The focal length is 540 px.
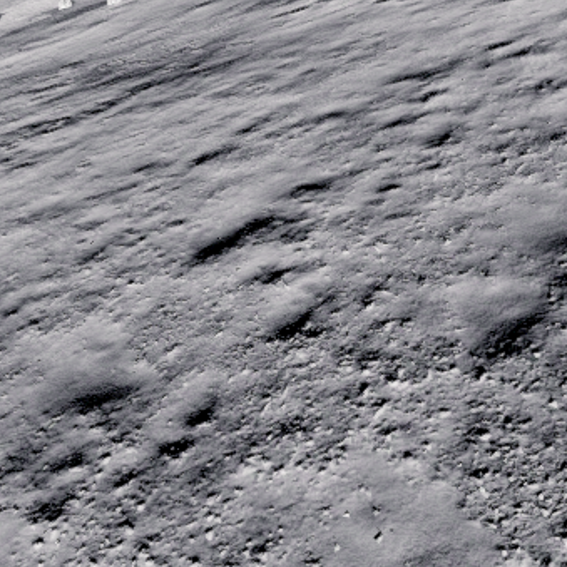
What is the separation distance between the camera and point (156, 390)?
604 cm

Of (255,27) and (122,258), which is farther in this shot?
(255,27)

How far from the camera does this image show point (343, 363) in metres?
5.58

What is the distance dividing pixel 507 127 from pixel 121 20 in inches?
941

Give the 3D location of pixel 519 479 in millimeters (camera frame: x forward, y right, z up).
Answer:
(4337, 1723, -1377)

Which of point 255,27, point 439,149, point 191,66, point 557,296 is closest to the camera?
point 557,296

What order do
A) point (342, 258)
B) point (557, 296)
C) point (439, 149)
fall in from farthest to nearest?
point (439, 149), point (342, 258), point (557, 296)

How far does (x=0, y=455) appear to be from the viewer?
5989 millimetres

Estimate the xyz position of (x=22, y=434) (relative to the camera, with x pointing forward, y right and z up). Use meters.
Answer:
(6.13, -2.85, -1.57)

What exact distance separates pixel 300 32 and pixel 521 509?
1387 centimetres

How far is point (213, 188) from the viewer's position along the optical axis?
915 cm

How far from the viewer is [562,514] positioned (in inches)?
161

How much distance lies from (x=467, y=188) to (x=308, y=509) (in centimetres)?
455

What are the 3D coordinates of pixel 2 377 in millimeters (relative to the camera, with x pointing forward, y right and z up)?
(6974, -3555, -1120)

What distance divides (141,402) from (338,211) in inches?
142

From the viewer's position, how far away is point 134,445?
5.58 m

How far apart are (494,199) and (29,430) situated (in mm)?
6097

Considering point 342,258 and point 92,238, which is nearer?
point 342,258

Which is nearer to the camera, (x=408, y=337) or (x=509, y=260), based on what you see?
(x=408, y=337)

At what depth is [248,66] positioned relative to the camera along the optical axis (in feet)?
45.1

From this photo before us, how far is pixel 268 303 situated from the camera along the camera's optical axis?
21.6 ft

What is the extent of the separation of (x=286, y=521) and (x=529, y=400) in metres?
2.20

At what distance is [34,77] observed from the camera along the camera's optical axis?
2067 centimetres
